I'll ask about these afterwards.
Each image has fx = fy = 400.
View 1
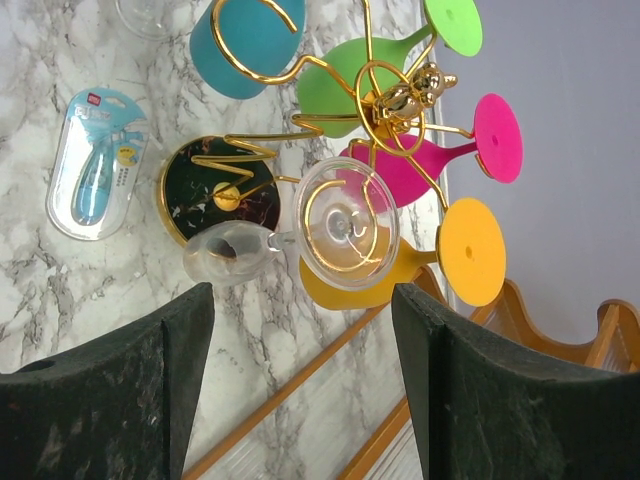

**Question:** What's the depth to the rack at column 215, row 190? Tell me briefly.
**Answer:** Around 47.1 cm.

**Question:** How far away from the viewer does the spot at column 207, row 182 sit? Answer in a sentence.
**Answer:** It's roughly 46.6 cm from the lens.

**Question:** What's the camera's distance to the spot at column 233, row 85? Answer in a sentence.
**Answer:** The depth is 34.1 cm.

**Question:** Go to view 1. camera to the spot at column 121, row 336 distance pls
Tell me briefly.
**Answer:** Somewhere near 9.3 cm.

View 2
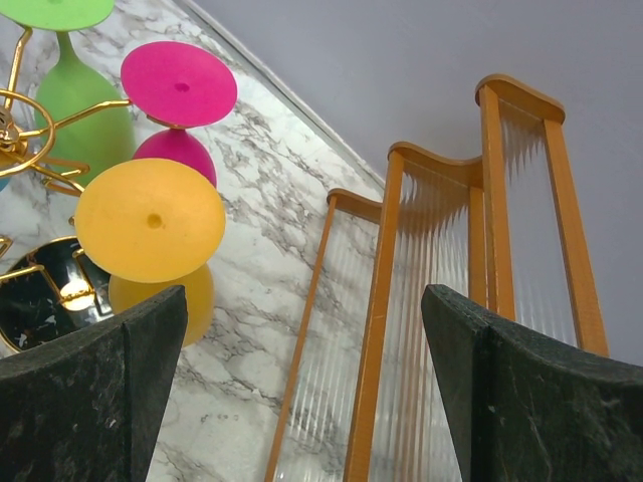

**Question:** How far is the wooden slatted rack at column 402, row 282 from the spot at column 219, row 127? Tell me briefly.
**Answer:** 39.5 cm

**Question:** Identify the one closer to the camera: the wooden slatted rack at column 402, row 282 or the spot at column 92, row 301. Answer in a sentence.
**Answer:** That's the spot at column 92, row 301.

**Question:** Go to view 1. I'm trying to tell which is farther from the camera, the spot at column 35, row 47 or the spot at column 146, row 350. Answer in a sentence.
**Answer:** The spot at column 35, row 47 is farther.

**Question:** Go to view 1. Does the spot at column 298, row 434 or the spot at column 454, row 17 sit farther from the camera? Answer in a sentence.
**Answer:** I think the spot at column 298, row 434.

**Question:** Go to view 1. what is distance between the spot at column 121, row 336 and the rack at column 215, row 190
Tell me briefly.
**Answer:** Roughly 39.5 cm in a straight line.

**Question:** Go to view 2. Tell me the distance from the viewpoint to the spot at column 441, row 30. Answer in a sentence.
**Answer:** It's about 53.5 cm away.

